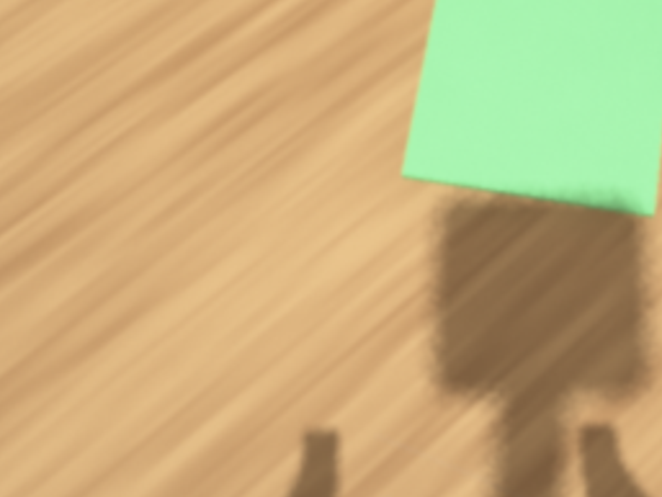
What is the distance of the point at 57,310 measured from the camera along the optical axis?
0.856 ft

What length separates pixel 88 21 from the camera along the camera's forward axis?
0.279 m

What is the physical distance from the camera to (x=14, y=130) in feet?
0.898

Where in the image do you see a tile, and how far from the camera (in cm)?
(544, 86), 25.6 cm

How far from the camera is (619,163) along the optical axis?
24.9 cm

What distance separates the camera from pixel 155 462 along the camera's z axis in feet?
0.819

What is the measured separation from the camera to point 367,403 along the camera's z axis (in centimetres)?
24.6
